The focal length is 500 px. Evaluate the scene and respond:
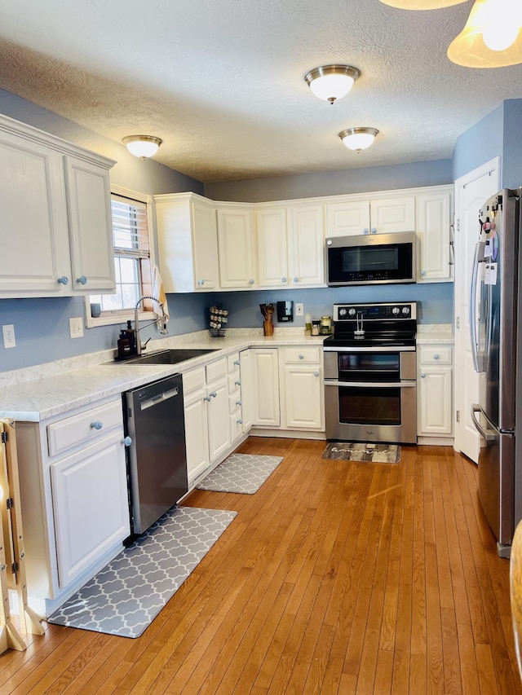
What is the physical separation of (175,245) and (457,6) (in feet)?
8.70

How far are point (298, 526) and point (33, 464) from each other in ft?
4.97

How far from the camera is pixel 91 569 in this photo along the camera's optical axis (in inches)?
94.1

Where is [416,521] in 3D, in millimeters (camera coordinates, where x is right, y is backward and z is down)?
(889, -2854, 999)

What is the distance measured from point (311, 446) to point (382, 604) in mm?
2204

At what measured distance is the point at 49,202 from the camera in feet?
8.07

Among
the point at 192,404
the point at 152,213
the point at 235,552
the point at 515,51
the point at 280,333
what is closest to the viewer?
the point at 515,51

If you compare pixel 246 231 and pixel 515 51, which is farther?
pixel 246 231

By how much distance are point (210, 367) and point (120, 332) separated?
26.8 inches

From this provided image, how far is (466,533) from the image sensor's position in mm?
2693

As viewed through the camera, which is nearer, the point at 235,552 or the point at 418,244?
the point at 235,552

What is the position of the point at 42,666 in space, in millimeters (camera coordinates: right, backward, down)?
(-810, -1844, 1179)

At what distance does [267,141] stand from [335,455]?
2509mm

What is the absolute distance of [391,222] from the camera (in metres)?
4.38

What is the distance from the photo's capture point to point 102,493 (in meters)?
2.38

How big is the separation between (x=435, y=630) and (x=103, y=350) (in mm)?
2490

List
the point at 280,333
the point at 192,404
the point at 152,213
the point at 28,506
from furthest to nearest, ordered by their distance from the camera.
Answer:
the point at 280,333
the point at 152,213
the point at 192,404
the point at 28,506

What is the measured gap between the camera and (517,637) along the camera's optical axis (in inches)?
15.1

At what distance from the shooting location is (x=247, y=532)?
2.81m

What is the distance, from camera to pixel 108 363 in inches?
131

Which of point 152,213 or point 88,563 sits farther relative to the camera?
point 152,213

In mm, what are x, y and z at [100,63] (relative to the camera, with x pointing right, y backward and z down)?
(-758, -2357, -1346)

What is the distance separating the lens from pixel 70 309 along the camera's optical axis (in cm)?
305
